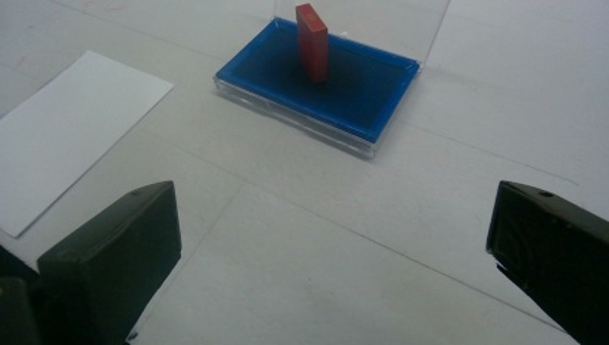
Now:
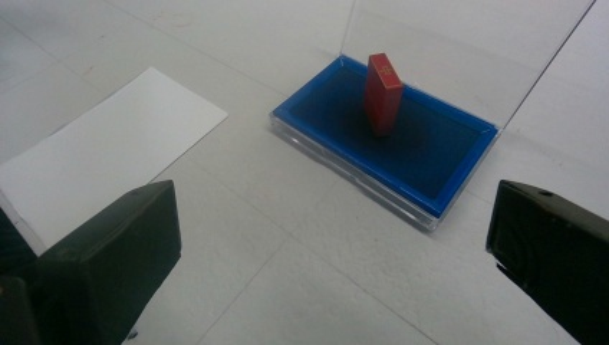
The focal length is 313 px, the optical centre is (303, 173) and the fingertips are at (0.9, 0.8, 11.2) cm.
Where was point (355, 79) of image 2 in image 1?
[290, 37]
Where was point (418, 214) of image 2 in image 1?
[359, 145]
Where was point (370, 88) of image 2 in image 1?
[301, 38]
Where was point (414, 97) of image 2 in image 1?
[344, 45]
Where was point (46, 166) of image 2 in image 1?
out of view
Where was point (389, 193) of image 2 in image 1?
[332, 131]
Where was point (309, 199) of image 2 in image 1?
[260, 147]
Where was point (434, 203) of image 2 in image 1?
[370, 131]
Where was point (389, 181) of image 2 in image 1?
[331, 120]
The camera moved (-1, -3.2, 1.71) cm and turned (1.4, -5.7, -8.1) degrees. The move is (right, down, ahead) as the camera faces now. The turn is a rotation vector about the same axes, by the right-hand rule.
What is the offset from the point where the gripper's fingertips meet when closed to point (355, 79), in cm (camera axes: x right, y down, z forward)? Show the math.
In image 1: (290, 37)
Lens distortion: small
With the camera's turn undone = (290, 37) rotated by (-1.4, 5.7, 8.1) degrees = (340, 47)
Shift in y = 47 - 79 = -32 px
Pixels from centre = 47 - 173 = -126 px
Depth = (focal length * move down - pixels from centre * move ahead) / shift = (313 * (-3.2) - (-126) * 1.71) / (-32) = (-1001.6 - (-215.46)) / (-32) = -786.14 / (-32) = 24.6 cm
Right of the camera = (x - centre x) * depth / focal length = (355 - 303) * 24.6 / 313 = 4.1 cm
Down from the camera = (y - centre y) * depth / focal length = (79 - 173) * 24.6 / 313 = -7.4 cm
Offset = (right, down, depth) - fingertips = (4.1, -7.4, 24.6) - (0.9, 0.8, 11.2) = (3.2, -8.2, 13.4) cm
Would closing now pinch that exact spot? no
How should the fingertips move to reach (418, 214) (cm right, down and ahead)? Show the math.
In image 1: (359, 145)
Lens distortion: small
With the camera's turn undone = (359, 145) rotated by (-1.4, 5.7, 8.1) degrees = (395, 163)
Shift in y = 163 - 214 = -51 px
Pixels from centre = 163 - 173 = -10 px
Depth = (focal length * move down - pixels from centre * move ahead) / shift = (313 * (-3.2) - (-10) * 1.71) / (-51) = (-1001.6 - (-17.1)) / (-51) = -984.5 / (-51) = 19.3 cm
Right of the camera = (x - centre x) * depth / focal length = (418 - 303) * 19.3 / 313 = 7.1 cm
Down from the camera = (y - centre y) * depth / focal length = (214 - 173) * 19.3 / 313 = 2.5 cm
Offset = (right, down, depth) - fingertips = (7.1, 2.5, 19.3) - (0.9, 0.8, 11.2) = (6.2, 1.7, 8.1) cm
Would closing now pinch that exact spot? no
